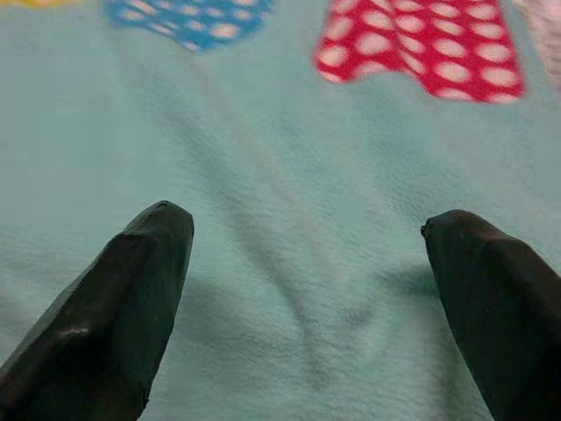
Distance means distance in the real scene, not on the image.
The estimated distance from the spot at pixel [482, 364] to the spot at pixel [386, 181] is 3.4 inches.
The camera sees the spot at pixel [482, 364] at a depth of 2.9 inches.
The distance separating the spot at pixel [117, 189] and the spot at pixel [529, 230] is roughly 6.4 inches.
